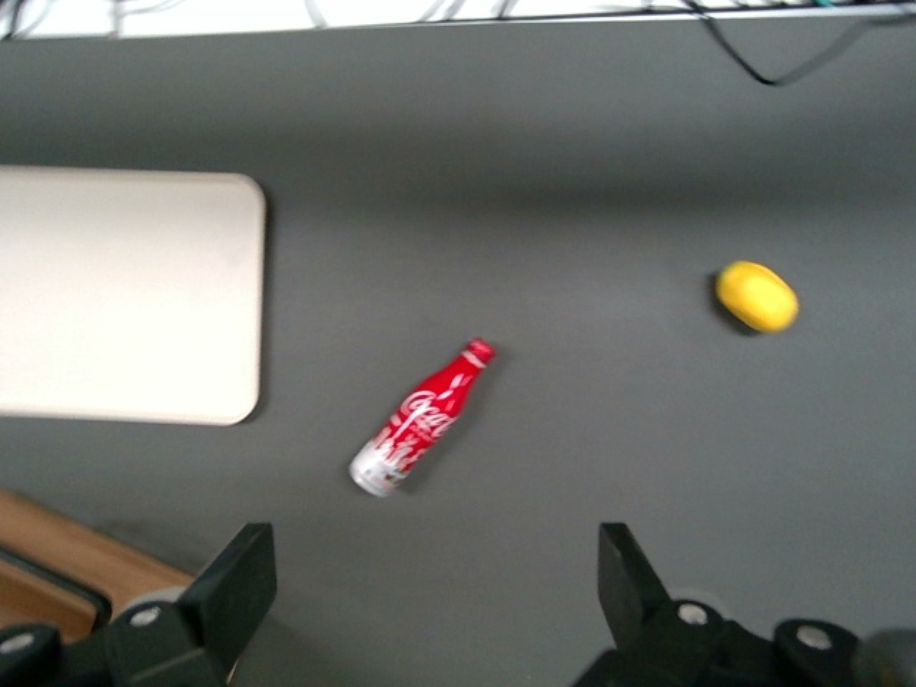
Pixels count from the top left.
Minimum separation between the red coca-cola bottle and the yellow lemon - 9.2 in
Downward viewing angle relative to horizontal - 87°
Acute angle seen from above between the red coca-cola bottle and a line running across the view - 48°
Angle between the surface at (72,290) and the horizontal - 1°
